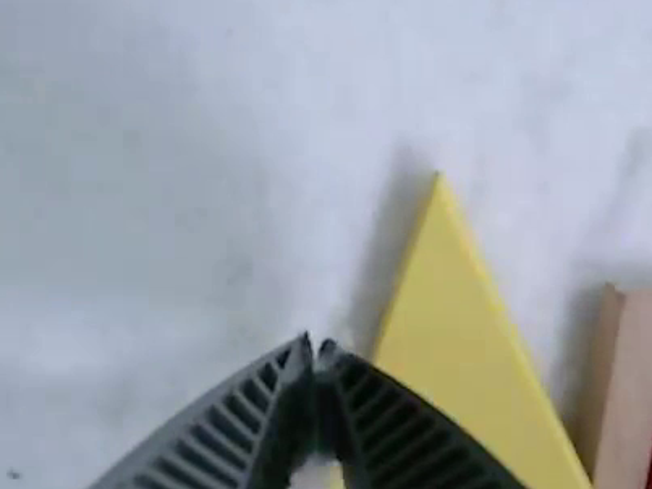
For this photo, is point (411, 418) or point (628, 405) closer to the camera?
Answer: point (411, 418)
Depth of the yellow triangle at pixel (461, 348) from the viewer in cm?
Answer: 14.3
How far from the camera would you say point (182, 488) is in cm?
Answer: 9.1
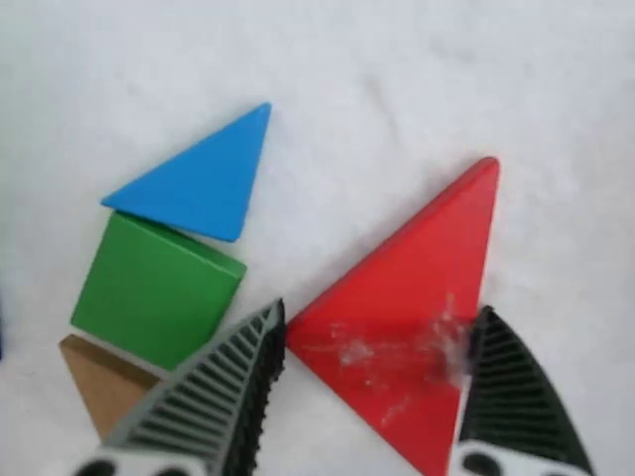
Depth of the green square at pixel (153, 293) from the viewer in cm?
Answer: 11.0
How far from the camera would you say point (218, 385) is in cm?
Answer: 9.2
